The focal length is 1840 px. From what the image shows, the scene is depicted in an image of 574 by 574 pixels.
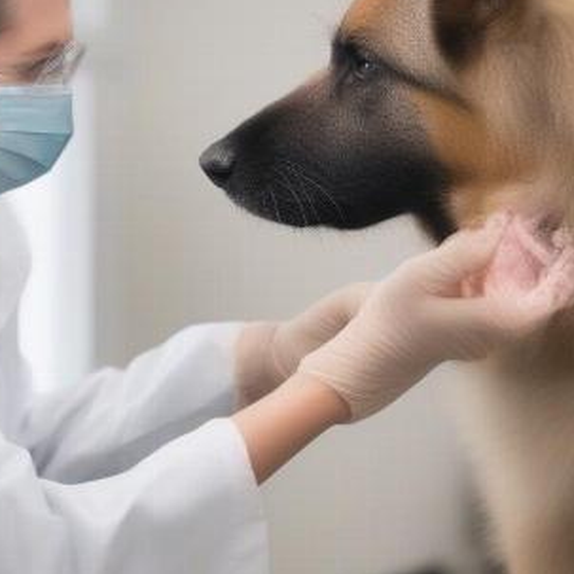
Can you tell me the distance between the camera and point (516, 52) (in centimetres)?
127

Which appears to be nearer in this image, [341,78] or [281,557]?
[341,78]

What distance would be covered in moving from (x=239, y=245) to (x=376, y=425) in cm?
46

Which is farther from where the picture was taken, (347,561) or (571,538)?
(347,561)

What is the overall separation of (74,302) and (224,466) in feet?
7.11

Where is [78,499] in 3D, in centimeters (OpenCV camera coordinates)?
(-13, 14, 118)

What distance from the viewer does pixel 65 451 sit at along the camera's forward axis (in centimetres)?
155

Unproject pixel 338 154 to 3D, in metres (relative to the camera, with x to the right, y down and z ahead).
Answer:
(0.04, -0.10, 1.33)

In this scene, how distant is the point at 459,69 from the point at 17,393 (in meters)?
0.51

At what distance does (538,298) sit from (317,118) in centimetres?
26

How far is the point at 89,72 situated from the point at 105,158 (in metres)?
0.16

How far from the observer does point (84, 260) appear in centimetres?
333

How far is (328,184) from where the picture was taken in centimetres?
133

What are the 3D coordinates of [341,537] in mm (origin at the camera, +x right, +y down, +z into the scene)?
(109, 496, 3645)

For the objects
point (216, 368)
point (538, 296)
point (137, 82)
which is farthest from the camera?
point (137, 82)

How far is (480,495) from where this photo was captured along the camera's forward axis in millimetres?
1453

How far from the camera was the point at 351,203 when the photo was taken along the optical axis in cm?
133

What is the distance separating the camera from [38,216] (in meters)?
3.27

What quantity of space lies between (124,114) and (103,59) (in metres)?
0.12

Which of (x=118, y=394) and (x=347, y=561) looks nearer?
(x=118, y=394)

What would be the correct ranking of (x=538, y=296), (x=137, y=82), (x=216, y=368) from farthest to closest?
(x=137, y=82), (x=216, y=368), (x=538, y=296)

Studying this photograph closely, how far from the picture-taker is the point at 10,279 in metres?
1.52

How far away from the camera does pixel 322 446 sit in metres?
3.60
